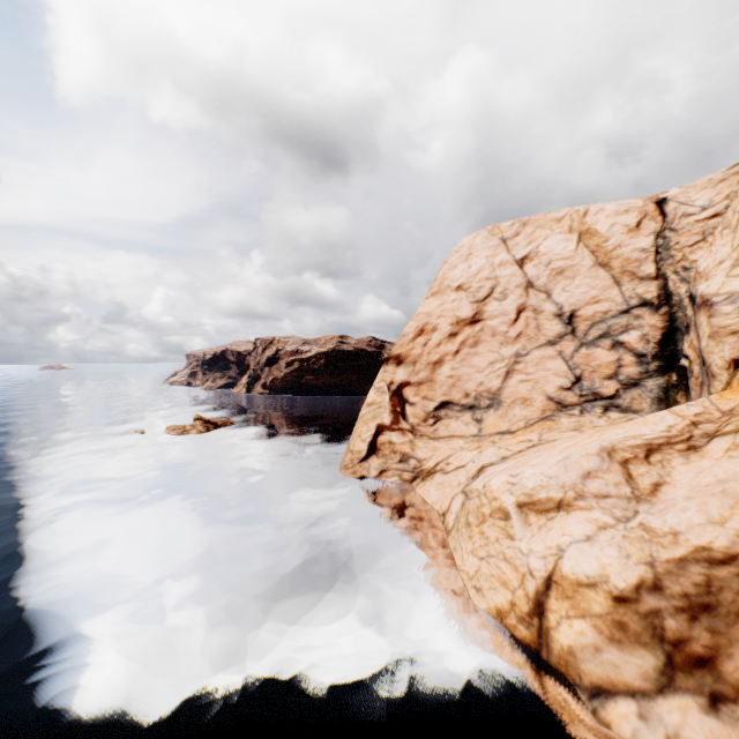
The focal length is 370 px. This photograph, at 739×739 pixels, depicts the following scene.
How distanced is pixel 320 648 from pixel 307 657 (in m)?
0.60

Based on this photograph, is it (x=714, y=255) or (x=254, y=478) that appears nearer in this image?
(x=714, y=255)

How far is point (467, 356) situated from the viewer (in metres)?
40.8

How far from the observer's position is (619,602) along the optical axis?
41.2 ft

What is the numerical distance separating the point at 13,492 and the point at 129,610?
22.9 metres

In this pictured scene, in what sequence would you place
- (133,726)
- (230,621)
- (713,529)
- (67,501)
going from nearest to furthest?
(133,726) → (713,529) → (230,621) → (67,501)

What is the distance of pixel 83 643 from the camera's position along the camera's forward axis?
1440 centimetres

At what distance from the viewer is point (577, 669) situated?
12633mm

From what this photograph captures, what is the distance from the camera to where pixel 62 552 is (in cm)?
2095

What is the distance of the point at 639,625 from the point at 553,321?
98.7ft

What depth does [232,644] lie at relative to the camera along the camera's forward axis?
14273 millimetres

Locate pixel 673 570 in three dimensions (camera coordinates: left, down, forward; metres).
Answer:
(-9.97, 6.60, 12.11)

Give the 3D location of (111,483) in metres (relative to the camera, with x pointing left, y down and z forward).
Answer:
(22.28, 9.82, 31.91)

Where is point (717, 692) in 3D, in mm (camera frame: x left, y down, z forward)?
(-10151, 9410, 10773)

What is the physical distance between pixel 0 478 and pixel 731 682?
49.1m

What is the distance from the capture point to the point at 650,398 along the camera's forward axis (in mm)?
30109

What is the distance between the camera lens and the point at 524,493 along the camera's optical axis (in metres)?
17.9

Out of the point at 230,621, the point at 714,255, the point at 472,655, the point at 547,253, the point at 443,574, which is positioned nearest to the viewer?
the point at 472,655

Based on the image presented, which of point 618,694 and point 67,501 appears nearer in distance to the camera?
point 618,694

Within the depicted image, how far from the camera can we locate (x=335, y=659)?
1359cm

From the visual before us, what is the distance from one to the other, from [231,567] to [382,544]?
8.36 meters

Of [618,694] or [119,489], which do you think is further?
[119,489]

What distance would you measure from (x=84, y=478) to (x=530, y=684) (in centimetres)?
3720
